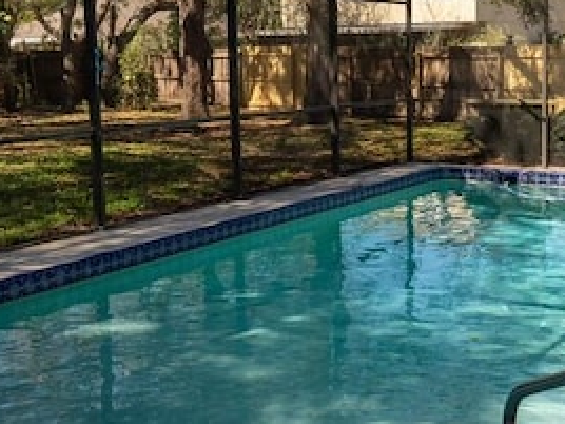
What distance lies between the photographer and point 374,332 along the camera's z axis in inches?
229

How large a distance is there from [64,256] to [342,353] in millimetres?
2355

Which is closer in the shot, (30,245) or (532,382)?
(532,382)

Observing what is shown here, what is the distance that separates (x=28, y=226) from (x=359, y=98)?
970 cm

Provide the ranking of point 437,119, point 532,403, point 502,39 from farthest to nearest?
point 502,39, point 437,119, point 532,403

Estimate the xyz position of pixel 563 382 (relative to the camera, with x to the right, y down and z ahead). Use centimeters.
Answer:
(65, 40, 224)

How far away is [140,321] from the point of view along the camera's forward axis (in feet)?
20.0

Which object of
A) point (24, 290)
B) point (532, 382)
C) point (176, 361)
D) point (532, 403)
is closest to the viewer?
point (532, 382)

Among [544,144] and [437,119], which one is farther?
[437,119]

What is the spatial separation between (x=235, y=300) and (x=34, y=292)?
4.17 ft

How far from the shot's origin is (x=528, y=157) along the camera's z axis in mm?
11792

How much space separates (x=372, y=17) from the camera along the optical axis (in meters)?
21.1

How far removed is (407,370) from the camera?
16.7 ft

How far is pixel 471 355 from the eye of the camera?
5.26 metres

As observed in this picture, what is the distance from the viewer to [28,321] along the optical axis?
604 centimetres

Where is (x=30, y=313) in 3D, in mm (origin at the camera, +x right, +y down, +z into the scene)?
(-1532, 616, 6177)

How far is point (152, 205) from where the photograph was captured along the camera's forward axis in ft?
31.3

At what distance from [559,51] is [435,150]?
8.09ft

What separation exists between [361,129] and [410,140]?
146 inches

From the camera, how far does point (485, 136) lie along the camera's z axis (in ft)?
40.1

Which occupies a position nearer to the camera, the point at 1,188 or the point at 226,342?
the point at 226,342

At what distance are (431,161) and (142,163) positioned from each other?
3.56 m

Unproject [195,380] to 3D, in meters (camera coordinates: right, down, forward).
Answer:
(-0.43, 0.85, 5.02)
